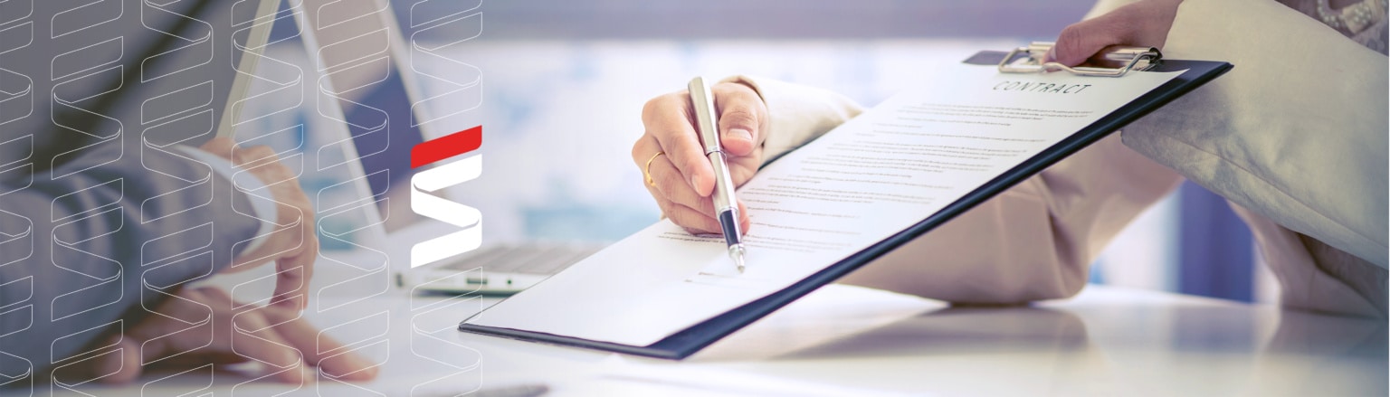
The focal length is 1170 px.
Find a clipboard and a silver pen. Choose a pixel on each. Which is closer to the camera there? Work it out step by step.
Clipboard: at (954, 209), depth: about 48.7 cm
Silver pen: at (720, 170), depth: about 56.9 cm
Comparison: 48.7 < 56.9
Closer to the camera: clipboard
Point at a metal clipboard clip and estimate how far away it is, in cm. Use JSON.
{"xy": [1093, 65], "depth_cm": 60.9}
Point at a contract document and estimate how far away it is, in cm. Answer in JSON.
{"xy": [823, 203], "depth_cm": 54.1}
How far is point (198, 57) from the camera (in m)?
0.52
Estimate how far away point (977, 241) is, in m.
0.72
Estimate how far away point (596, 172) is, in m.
0.67
